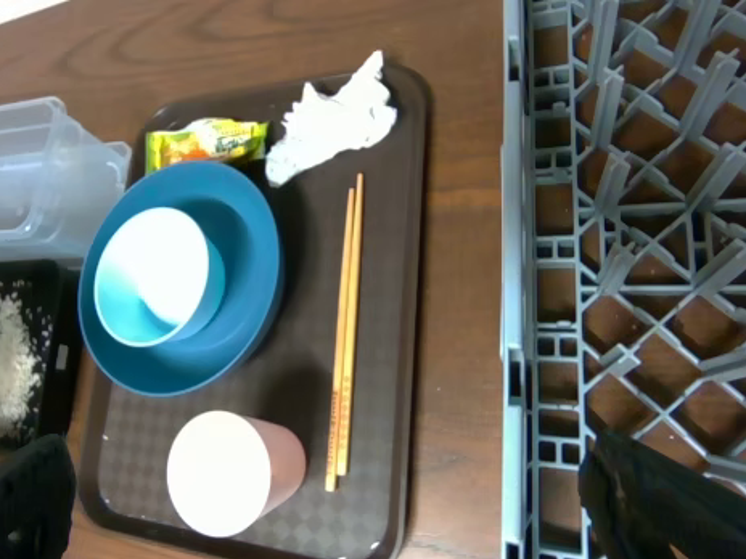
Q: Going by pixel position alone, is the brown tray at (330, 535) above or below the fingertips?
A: In the picture, the brown tray at (330, 535) is below the fingertips.
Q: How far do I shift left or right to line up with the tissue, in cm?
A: My estimate is 1.1cm to the right.
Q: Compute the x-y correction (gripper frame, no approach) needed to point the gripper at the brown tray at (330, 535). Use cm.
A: Correction is 0.6cm to the right and 25.3cm down.
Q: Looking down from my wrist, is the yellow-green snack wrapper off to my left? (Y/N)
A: Y
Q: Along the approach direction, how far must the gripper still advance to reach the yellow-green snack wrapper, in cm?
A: Close to 43.6cm.
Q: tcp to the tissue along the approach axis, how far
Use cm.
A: Close to 38.2cm.
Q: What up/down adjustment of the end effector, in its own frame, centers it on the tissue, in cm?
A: 1.5cm up in the wrist view.
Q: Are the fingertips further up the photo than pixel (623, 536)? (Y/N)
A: Y.
